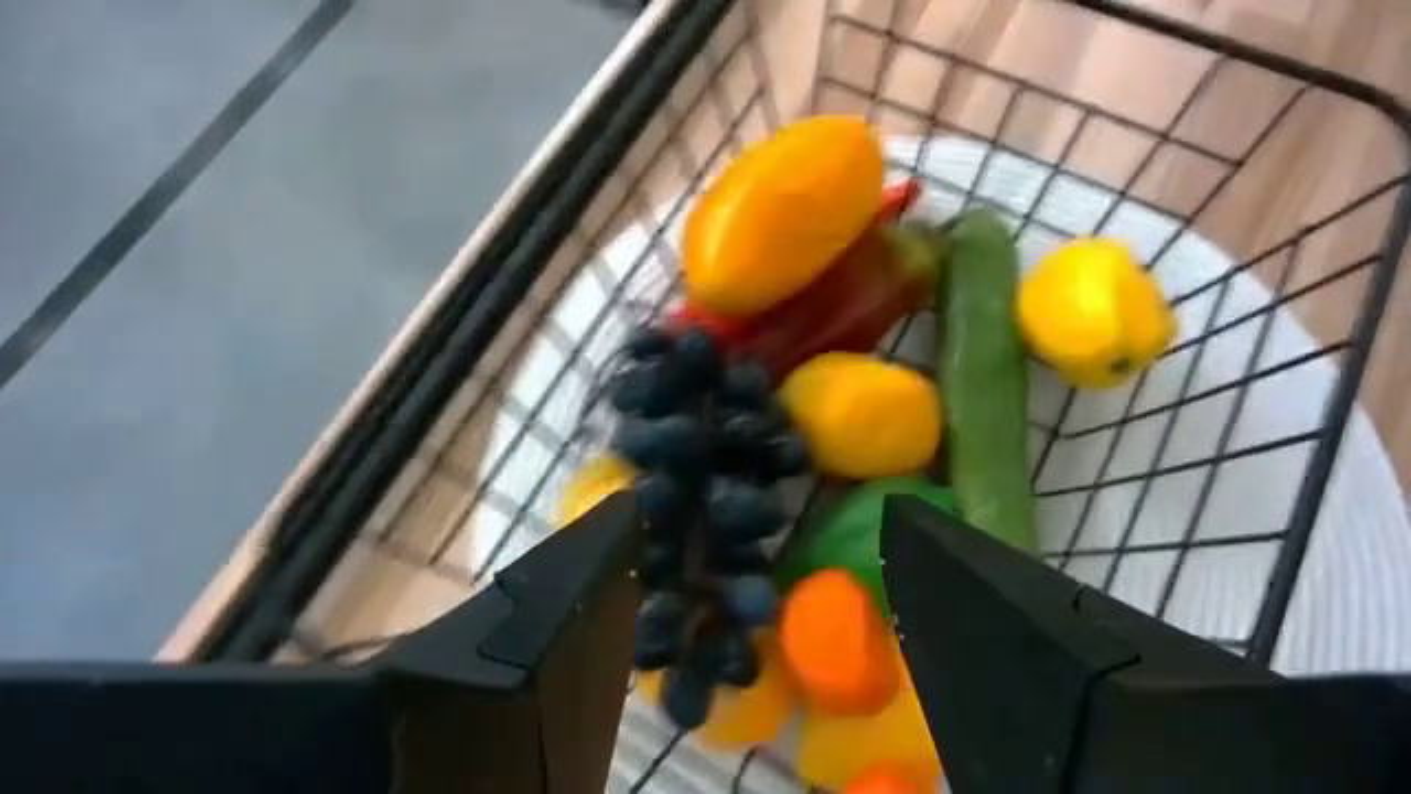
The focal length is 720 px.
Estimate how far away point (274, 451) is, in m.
1.270
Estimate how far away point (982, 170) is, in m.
0.347
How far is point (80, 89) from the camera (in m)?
1.608
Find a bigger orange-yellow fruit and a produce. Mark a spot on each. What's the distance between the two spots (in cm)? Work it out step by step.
Bigger orange-yellow fruit: at (785, 208), depth ≈ 26.0 cm
Produce: at (1094, 309), depth ≈ 25.4 cm
Difference in the image plane ≈ 11.6 cm
Depth difference = 26.0 - 25.4 = 0.6 cm
Straight-line distance = sqrt(difference in the image plane^2 + depth difference^2) = sqrt(11.6^2 + 0.6^2) = 11.6 cm
